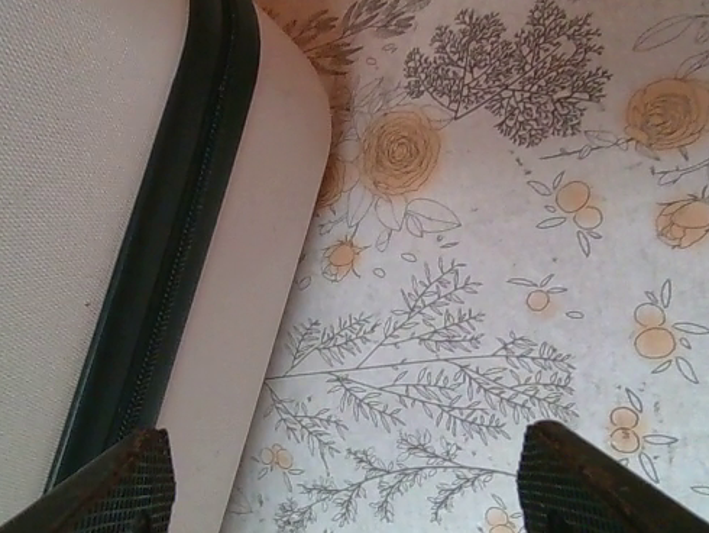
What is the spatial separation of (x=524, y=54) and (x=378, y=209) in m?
0.088

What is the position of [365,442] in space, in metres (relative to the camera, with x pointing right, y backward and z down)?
(0.005, -0.252, 0.078)

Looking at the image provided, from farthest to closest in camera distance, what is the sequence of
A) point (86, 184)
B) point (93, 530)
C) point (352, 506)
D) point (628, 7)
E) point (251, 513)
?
1. point (251, 513)
2. point (352, 506)
3. point (628, 7)
4. point (86, 184)
5. point (93, 530)

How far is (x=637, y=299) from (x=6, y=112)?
0.208 metres

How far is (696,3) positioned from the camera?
0.205 m

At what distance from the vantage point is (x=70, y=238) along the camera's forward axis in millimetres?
152

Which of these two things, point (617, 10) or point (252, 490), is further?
point (252, 490)

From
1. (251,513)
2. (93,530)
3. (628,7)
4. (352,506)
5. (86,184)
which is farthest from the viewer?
(251,513)

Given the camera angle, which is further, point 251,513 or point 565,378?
point 251,513

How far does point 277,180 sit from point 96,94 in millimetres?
84

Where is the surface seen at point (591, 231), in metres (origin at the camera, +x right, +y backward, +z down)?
(0.089, -0.216, -0.013)

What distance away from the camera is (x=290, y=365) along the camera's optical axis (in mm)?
272

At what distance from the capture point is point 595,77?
21.8cm

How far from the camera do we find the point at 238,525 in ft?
0.919

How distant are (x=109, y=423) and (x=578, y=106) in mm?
203

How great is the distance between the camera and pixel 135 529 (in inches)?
3.12

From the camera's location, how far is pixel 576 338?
0.216 meters

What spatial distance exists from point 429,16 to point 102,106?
6.24 inches

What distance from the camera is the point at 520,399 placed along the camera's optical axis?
0.224 meters

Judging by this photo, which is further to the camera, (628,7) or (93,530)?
(628,7)

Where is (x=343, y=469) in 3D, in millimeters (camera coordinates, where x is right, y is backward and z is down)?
(-5, -256, 92)

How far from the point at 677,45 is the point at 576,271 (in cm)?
8.9

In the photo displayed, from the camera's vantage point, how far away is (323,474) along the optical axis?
0.260 metres
